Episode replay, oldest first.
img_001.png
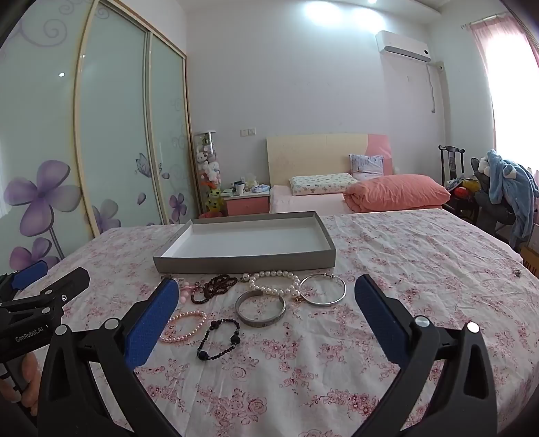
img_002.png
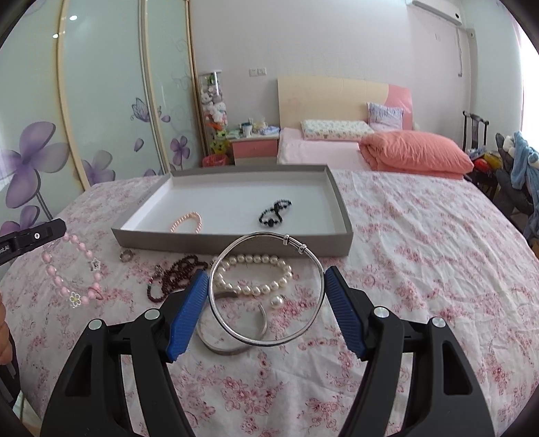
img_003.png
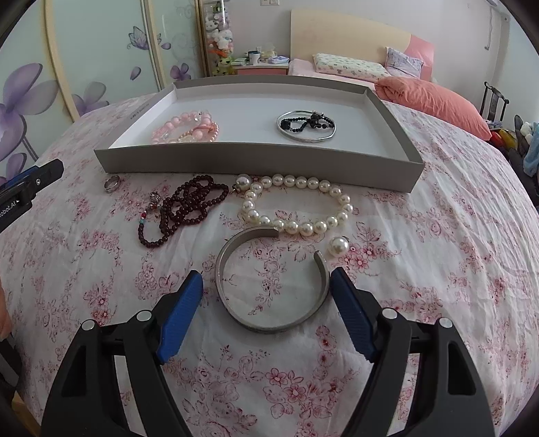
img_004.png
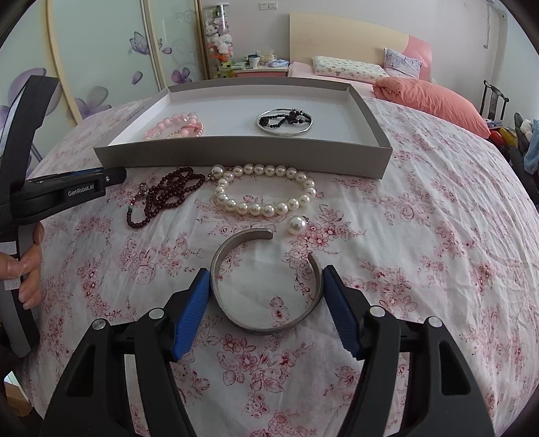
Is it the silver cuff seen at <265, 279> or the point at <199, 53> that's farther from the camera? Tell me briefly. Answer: The point at <199, 53>, by depth.
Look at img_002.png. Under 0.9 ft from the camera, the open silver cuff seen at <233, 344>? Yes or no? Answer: yes
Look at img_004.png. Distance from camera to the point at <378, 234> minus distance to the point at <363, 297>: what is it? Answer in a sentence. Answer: It's 0.2 ft deeper.
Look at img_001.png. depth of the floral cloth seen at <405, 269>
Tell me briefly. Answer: Maybe 1.0 ft.
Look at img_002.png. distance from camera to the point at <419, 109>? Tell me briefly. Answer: Close to 5.8 ft.
